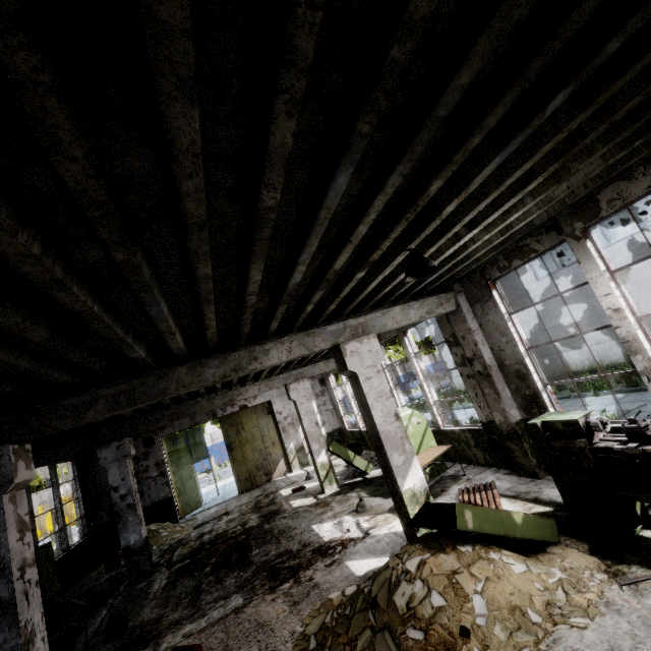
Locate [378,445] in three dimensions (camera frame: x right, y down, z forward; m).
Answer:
(1.02, 2.28, 6.21)

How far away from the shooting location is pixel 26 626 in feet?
13.6

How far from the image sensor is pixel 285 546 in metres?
7.99

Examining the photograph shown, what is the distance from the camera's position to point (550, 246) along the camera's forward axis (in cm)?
574

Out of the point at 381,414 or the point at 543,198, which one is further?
the point at 381,414

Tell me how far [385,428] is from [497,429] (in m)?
3.45

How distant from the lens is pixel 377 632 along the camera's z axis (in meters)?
3.96

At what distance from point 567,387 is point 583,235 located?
12.0 meters

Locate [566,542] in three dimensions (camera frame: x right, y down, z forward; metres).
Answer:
(3.44, 3.11, 4.66)

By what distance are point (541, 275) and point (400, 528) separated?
30851 millimetres

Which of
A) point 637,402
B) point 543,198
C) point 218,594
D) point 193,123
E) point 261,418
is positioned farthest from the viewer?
point 261,418

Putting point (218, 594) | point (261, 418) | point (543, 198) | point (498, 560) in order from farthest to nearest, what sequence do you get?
1. point (261, 418)
2. point (218, 594)
3. point (543, 198)
4. point (498, 560)

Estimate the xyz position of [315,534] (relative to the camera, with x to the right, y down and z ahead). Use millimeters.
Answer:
(-239, 5178, 8062)

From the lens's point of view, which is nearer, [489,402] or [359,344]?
[359,344]

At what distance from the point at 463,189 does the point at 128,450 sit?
36.7 ft

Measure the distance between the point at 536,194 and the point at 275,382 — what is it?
9662 millimetres

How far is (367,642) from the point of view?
155 inches

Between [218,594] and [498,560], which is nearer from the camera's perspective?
[498,560]

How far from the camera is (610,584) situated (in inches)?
147

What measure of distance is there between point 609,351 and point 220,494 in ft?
67.7

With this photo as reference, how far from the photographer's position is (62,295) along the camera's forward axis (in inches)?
101

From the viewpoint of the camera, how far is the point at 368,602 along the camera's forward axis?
445 centimetres

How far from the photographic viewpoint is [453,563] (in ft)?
13.7
